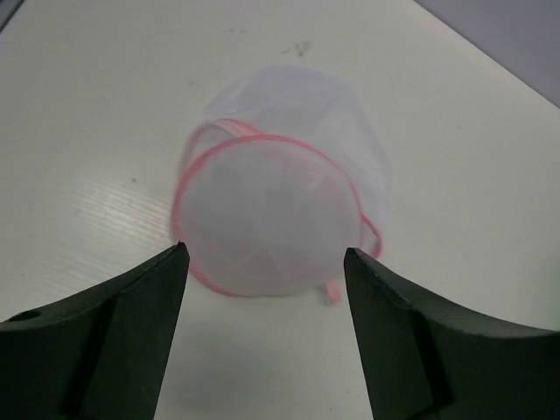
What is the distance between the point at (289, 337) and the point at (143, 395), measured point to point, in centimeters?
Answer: ~25.0 cm.
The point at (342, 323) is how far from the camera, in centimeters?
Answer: ~36.2 cm.
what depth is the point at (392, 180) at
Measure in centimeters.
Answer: ~41.5 cm.
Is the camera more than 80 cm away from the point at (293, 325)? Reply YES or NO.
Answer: NO.
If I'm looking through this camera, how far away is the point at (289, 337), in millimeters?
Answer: ~339 mm.
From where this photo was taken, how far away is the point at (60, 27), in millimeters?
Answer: ~309 mm.
